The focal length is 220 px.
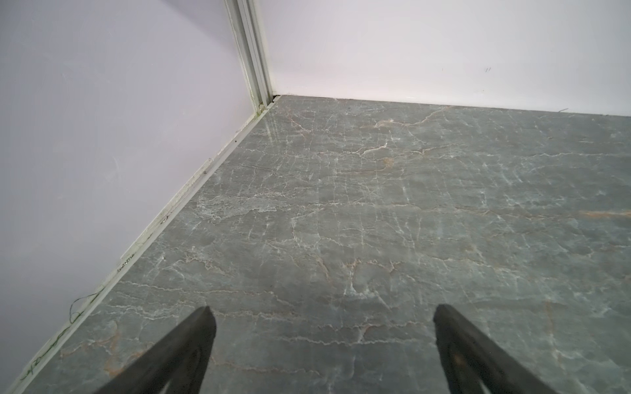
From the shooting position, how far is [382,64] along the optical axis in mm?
383

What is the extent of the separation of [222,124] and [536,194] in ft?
1.452

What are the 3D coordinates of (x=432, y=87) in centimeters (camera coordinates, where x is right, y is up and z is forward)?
(19.4, 17.0, 38.1)

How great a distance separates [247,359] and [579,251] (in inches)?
10.95

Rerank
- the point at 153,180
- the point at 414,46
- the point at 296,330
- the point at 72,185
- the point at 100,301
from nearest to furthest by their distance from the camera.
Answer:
the point at 296,330, the point at 100,301, the point at 72,185, the point at 153,180, the point at 414,46

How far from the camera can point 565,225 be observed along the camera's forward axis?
20.3 centimetres

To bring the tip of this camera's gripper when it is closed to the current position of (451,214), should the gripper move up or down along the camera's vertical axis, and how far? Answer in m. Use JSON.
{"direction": "up", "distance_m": 0.031}

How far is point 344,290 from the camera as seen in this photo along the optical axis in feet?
0.597

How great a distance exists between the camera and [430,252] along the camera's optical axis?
0.646 feet

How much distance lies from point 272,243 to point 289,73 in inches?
13.74

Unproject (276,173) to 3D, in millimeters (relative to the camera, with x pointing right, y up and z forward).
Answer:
(-54, 24, 285)

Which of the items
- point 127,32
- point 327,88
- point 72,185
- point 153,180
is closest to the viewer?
point 72,185

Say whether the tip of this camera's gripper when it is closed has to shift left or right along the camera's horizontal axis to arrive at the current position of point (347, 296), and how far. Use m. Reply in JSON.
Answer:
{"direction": "right", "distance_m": 0.024}

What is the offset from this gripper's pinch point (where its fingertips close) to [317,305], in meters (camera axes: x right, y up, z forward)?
(0.000, -0.032, 0.082)

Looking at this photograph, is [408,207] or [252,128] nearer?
[408,207]

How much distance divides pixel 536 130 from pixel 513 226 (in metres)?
0.180

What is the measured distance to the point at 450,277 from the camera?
182mm

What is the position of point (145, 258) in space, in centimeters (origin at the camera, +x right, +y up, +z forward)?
(-17.1, -6.0, 21.8)

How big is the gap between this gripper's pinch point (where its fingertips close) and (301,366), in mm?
83

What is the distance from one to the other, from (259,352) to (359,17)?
0.428m

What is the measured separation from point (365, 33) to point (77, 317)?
1.671 ft

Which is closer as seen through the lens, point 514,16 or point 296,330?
point 296,330

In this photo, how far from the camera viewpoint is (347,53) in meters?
0.388

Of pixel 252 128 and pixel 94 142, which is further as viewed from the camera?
pixel 252 128

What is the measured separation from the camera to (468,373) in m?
0.076

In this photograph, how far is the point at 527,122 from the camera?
0.312m

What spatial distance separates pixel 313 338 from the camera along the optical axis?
0.161 meters
